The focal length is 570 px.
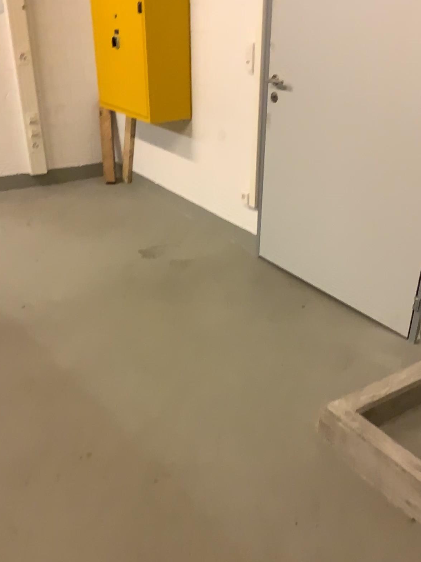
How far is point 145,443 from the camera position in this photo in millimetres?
2032

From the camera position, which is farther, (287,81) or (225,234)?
(225,234)

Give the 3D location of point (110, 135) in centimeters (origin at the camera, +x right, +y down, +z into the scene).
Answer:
(-81, -118, 465)

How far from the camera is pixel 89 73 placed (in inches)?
184

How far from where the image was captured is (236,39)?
10.3 feet

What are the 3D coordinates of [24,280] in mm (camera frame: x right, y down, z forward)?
(-1057, -4, 3244)

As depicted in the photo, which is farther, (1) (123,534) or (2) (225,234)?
(2) (225,234)

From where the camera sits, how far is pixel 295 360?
98.9 inches

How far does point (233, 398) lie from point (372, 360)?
2.25 ft

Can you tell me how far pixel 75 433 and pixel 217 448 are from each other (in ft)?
1.74

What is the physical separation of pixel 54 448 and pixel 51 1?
11.7 feet

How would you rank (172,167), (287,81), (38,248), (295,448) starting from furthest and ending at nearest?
(172,167) → (38,248) → (287,81) → (295,448)

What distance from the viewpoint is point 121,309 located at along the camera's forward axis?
9.61ft

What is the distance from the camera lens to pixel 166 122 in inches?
146

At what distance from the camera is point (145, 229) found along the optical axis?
3.92 m

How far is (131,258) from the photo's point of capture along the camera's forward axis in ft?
11.5

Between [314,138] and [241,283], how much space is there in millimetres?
875

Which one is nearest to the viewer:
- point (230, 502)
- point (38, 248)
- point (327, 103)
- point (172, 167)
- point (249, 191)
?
point (230, 502)

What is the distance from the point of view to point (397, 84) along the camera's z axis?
232 cm

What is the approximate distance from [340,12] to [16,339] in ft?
6.76

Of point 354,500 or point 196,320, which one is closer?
point 354,500

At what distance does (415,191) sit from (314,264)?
2.57ft

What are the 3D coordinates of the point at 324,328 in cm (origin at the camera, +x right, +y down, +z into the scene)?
(56, 23, 276)
